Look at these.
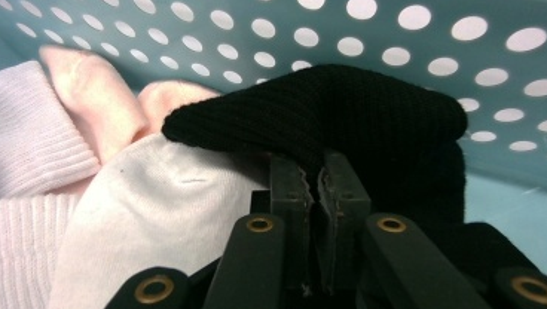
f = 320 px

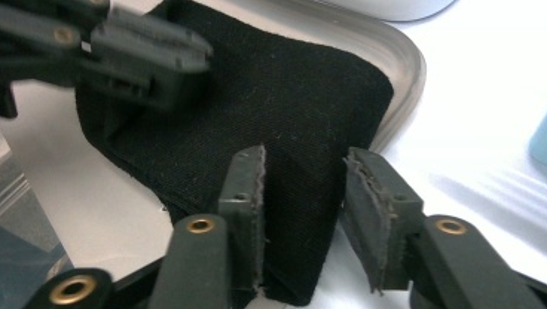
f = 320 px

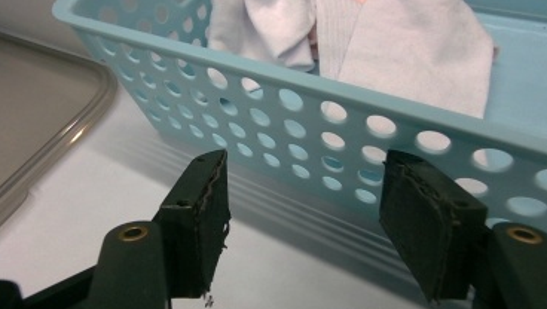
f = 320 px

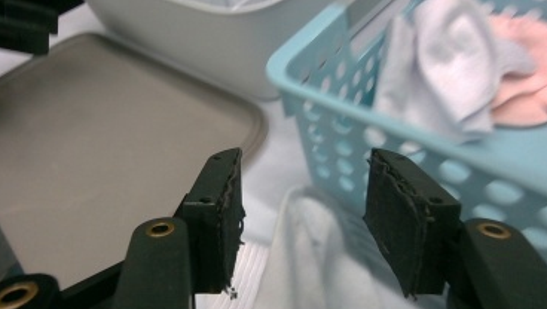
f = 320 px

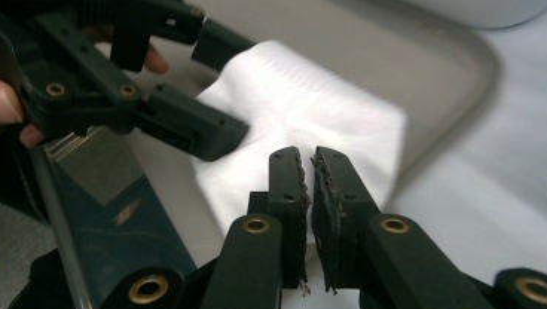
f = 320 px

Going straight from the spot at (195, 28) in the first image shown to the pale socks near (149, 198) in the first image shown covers 6.3 cm.
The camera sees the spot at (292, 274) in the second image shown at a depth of 8.7 cm.
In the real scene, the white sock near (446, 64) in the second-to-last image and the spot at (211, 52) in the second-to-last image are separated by 15.9 cm, point to point.
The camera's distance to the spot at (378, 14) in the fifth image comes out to 19.6 cm.
